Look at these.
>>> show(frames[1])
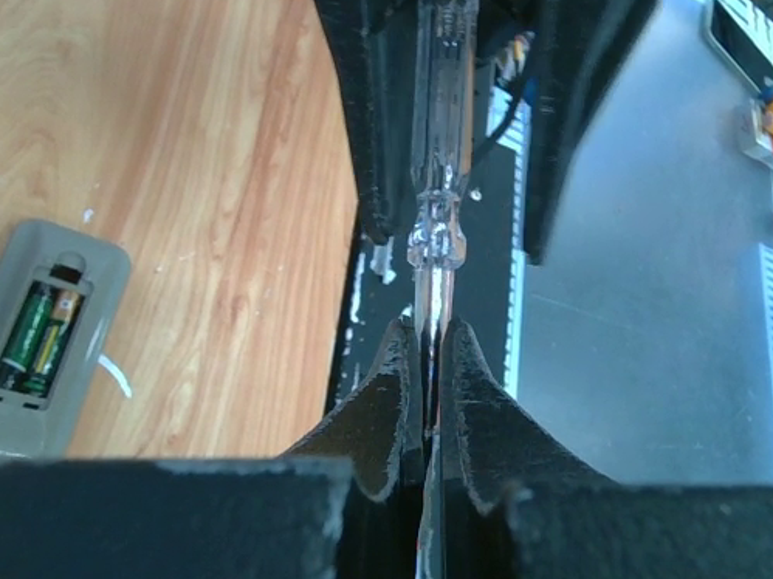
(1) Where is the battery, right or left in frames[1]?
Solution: left
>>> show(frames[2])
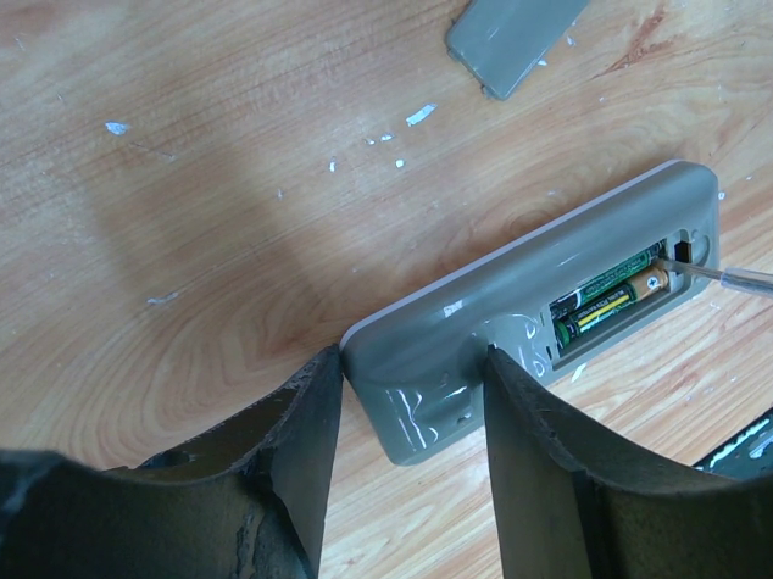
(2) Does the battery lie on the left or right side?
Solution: right
